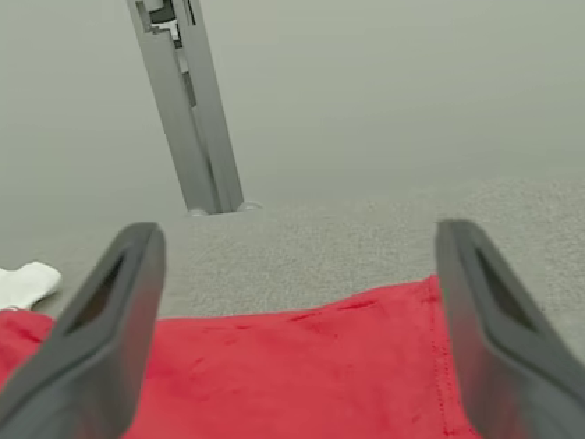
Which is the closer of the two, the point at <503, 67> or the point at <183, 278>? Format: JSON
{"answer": "point at <183, 278>"}
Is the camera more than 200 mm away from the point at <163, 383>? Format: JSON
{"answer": true}
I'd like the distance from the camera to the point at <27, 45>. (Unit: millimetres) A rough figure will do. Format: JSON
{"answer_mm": 795}
